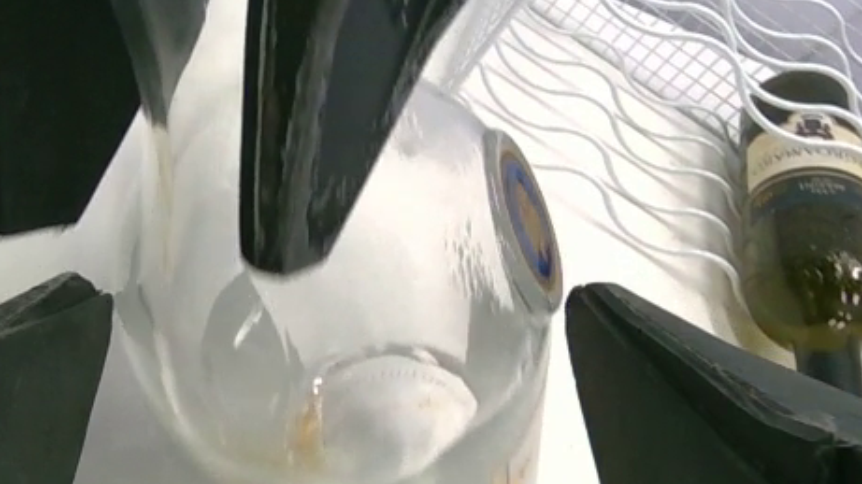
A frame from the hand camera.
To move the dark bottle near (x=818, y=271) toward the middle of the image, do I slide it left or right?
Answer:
left
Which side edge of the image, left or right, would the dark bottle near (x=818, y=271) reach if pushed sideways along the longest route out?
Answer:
left
